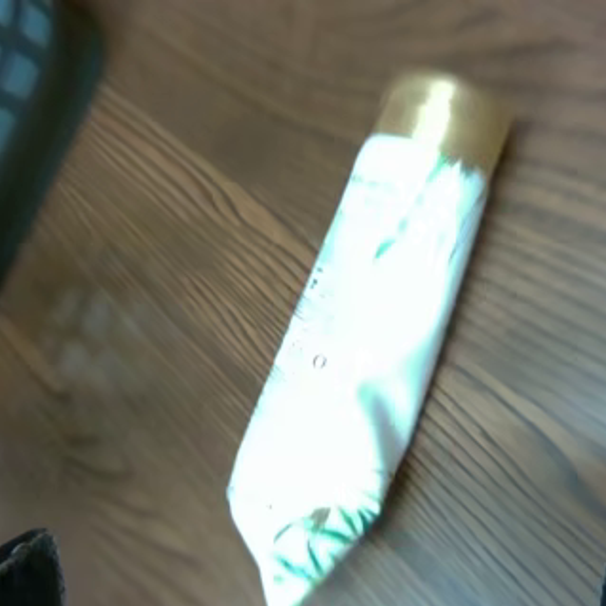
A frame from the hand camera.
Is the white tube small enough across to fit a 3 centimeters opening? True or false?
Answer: false
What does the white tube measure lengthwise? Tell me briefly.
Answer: Roughly 19.9 centimeters at its longest.
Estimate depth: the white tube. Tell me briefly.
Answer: The depth is 22.7 centimeters.
